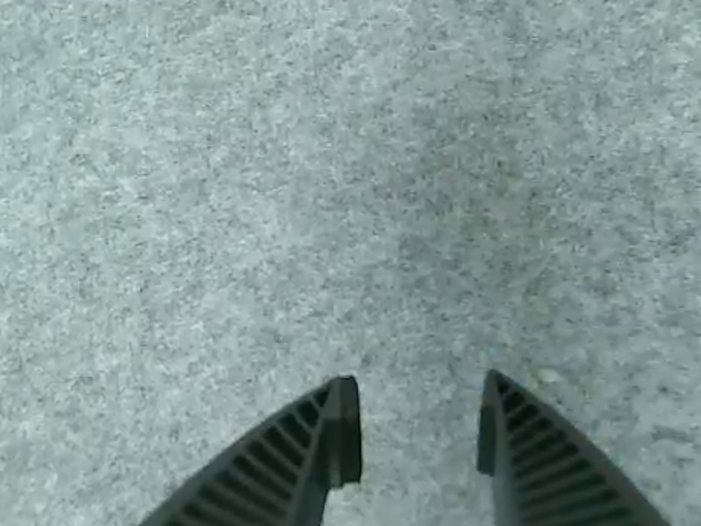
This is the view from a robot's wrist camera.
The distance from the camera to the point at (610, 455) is 0.215 m.
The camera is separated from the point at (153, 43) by 0.274 m.
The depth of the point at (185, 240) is 0.254 m.
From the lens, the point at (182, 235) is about 0.255 m away.
